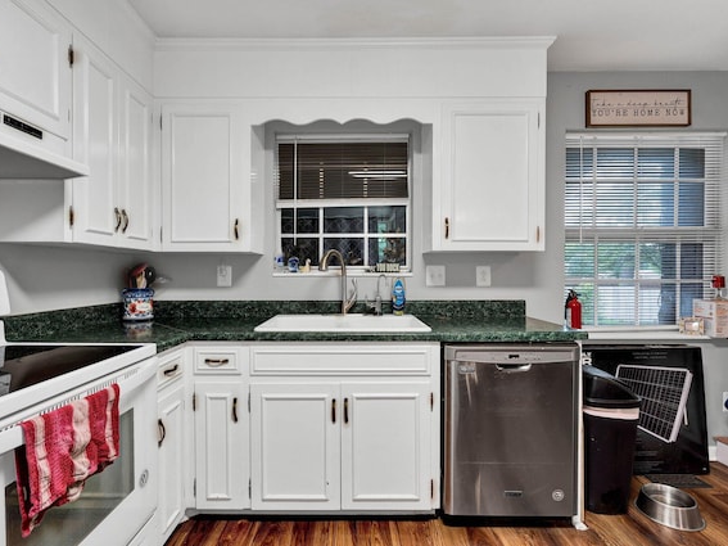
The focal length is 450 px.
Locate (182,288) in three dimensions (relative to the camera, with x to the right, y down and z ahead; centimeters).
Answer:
(-106, 9, 258)

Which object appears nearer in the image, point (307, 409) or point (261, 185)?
point (307, 409)

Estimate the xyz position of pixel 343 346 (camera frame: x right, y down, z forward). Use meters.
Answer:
(-0.09, 0.32, 1.97)

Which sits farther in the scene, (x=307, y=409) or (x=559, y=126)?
(x=559, y=126)

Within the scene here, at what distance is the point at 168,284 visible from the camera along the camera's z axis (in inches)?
101

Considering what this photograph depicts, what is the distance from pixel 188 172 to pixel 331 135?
87 cm

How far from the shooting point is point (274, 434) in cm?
197

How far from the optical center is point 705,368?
9.11 feet

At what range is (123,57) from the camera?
78.1 inches

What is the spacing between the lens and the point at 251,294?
261 cm

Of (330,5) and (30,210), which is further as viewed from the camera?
(330,5)

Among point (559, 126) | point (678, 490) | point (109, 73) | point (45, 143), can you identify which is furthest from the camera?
point (559, 126)

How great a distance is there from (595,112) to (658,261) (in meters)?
1.03

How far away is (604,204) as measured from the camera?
288cm

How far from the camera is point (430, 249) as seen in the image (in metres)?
2.44

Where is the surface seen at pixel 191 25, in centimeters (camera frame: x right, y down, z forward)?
(-84, -121, 217)

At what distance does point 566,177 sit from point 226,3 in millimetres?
2158

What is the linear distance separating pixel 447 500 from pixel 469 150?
1668mm

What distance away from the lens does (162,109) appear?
228cm

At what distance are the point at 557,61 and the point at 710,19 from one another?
69 cm

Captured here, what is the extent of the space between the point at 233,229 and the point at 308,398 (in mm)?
959

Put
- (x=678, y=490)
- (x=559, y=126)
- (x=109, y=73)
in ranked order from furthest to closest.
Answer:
(x=559, y=126)
(x=678, y=490)
(x=109, y=73)

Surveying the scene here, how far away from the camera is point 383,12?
6.87 ft
